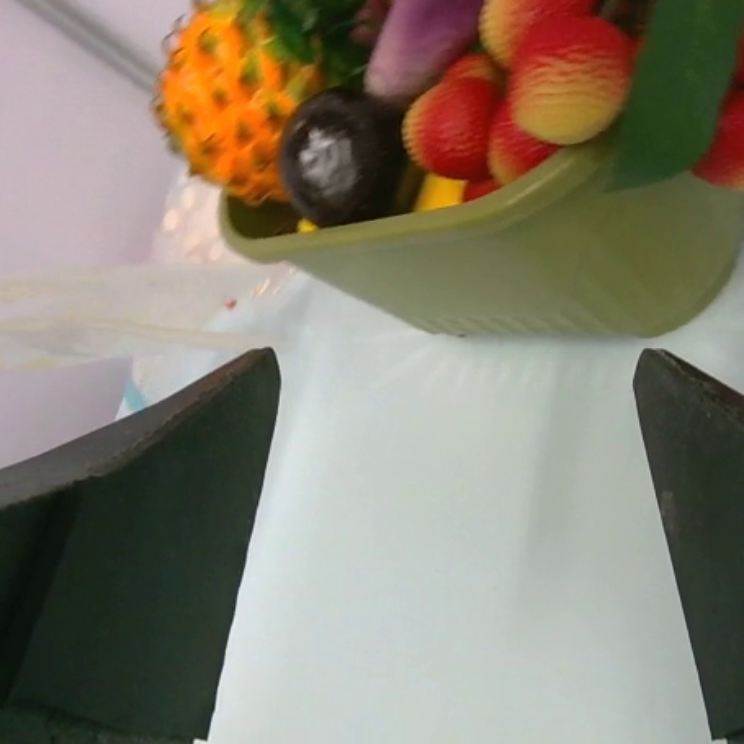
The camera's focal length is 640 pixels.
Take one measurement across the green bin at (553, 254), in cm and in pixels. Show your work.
Physical span ~ 27.3 cm
Edge pixels: (224, 236), (743, 236)
Span in pixels = 743 - 224 = 519 px
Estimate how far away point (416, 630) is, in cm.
38.9
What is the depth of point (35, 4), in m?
0.681
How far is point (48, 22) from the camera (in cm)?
70.0
